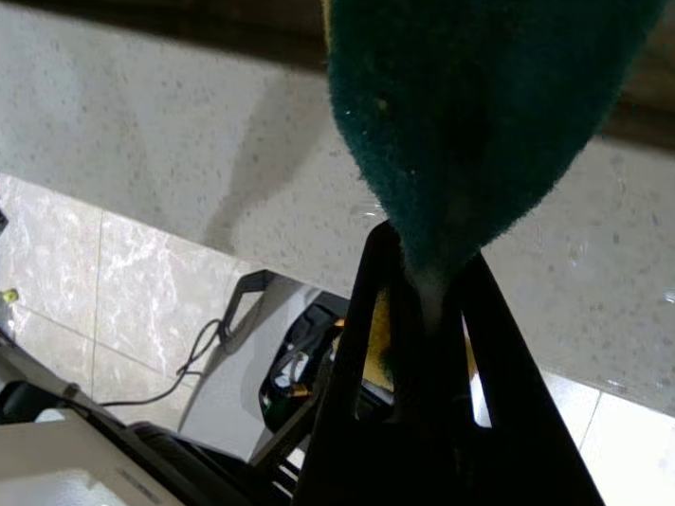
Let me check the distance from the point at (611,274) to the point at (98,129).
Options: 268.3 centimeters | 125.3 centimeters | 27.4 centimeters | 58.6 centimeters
27.4 centimeters
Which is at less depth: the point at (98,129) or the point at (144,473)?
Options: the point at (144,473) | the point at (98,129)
the point at (98,129)
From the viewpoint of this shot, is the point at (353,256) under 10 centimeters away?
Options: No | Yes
No
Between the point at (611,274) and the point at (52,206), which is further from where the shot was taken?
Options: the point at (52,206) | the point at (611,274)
the point at (52,206)
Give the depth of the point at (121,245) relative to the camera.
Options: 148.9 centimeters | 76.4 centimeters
148.9 centimeters
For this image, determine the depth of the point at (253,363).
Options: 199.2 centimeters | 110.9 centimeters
110.9 centimeters
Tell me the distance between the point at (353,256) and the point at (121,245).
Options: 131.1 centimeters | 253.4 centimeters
131.1 centimeters
